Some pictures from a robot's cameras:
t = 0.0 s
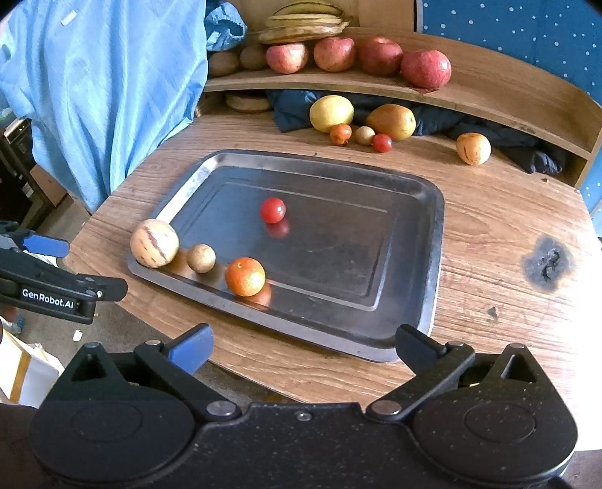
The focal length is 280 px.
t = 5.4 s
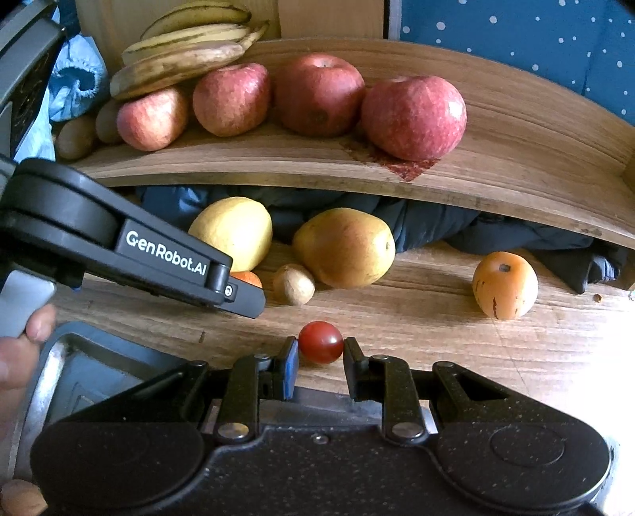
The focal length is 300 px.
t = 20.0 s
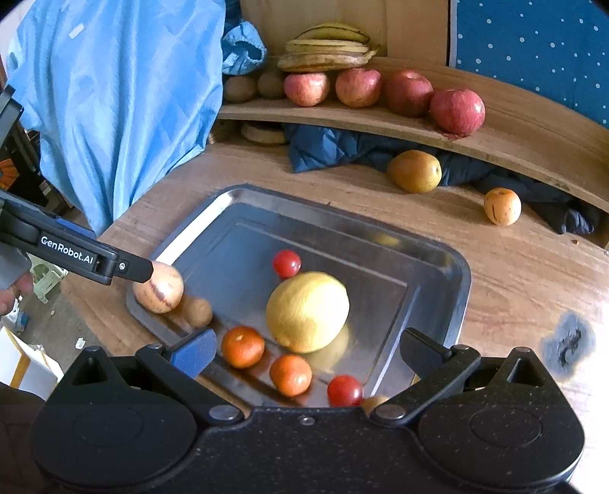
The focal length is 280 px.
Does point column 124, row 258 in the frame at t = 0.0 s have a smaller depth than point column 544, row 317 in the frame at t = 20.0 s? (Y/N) N
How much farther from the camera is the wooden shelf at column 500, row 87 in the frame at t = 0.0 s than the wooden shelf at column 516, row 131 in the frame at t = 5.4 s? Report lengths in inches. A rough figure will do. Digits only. 4
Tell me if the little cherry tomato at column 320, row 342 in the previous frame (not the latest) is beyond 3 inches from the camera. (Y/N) Y
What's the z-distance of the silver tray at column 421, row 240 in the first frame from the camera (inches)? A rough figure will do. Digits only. 9
